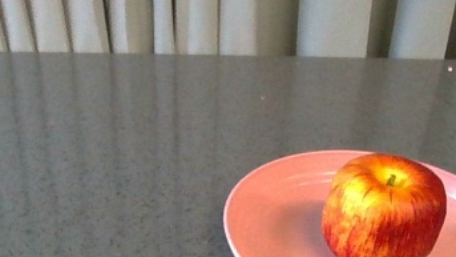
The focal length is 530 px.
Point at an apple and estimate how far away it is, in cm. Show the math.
Location: (386, 204)
Opposite edges: (328, 195), (439, 232)
Span in the image = sqrt((439 - 328)^2 + (232 - 195)^2) = 117 px
True span: about 6.6 cm
Distance = focal length * true span / span in the image = 530 * 6.6 / 117 = 29.9 cm
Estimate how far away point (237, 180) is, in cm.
44.0
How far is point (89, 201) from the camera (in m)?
0.408
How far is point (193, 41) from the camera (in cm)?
71.3
